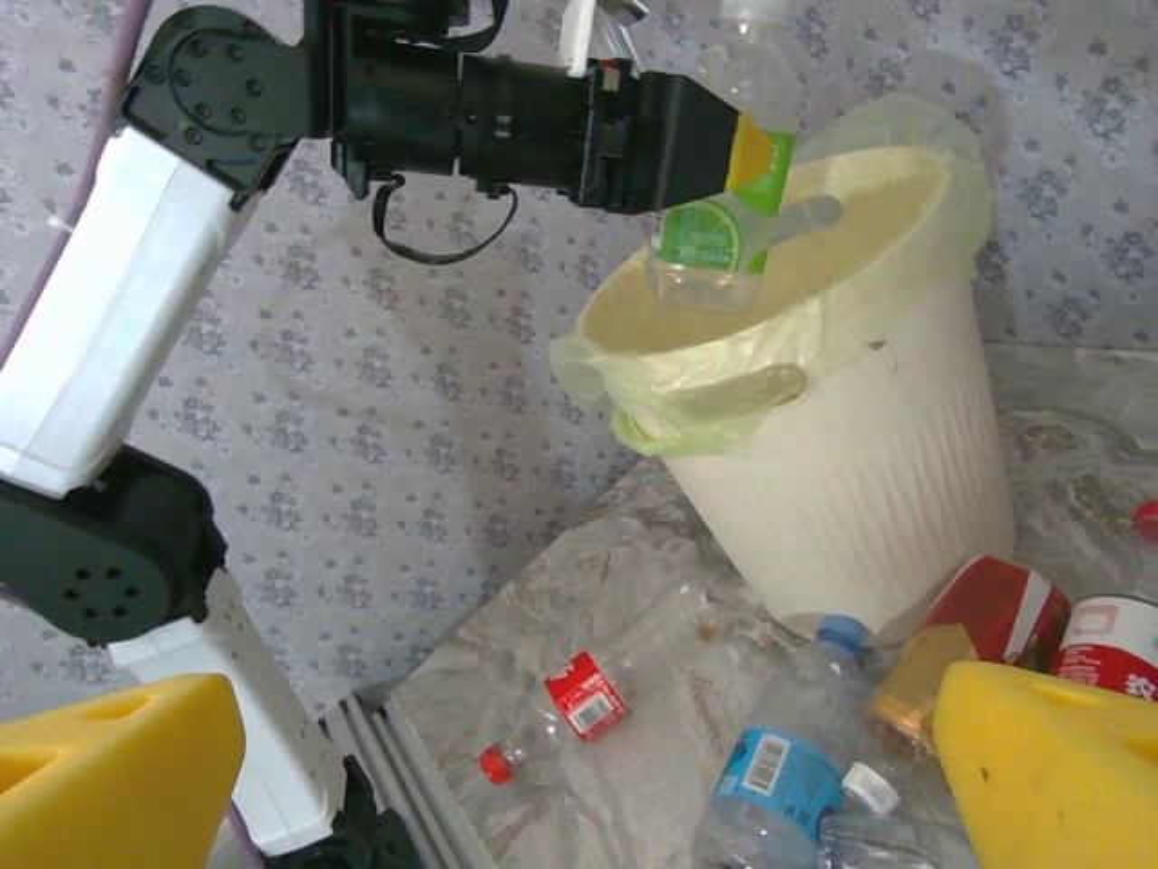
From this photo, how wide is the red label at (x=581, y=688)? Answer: 2.4 inches
